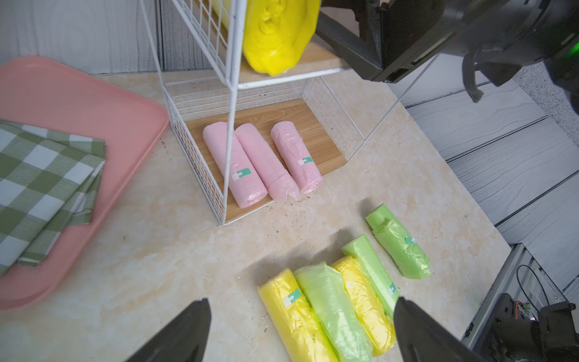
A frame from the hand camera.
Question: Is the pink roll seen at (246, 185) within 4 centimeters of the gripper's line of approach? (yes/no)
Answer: No

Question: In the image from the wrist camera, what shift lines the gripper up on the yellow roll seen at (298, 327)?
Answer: Right 0.2 centimeters, down 16.7 centimeters

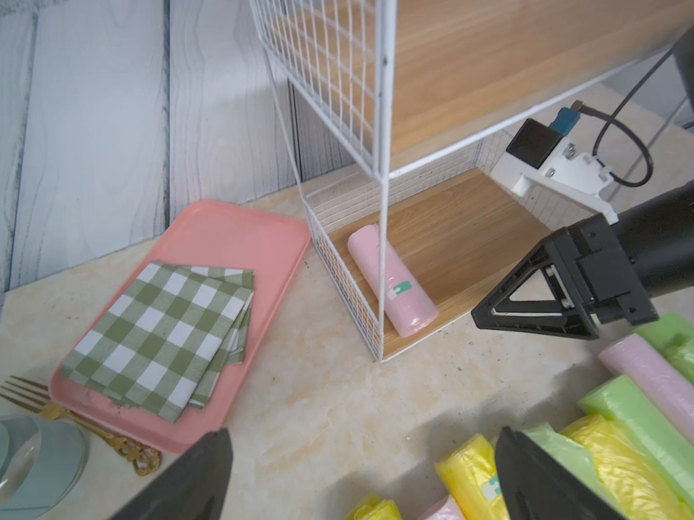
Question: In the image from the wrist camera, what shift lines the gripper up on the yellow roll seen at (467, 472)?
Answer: Right 9.1 centimeters, down 15.1 centimeters

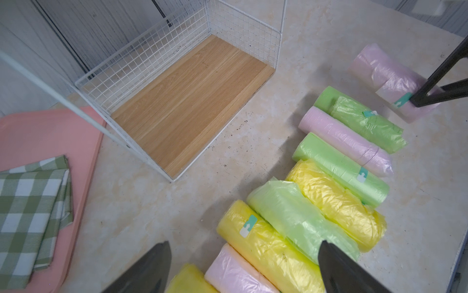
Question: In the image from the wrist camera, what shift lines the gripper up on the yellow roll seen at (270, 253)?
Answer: Right 3.5 centimeters, down 9.2 centimeters

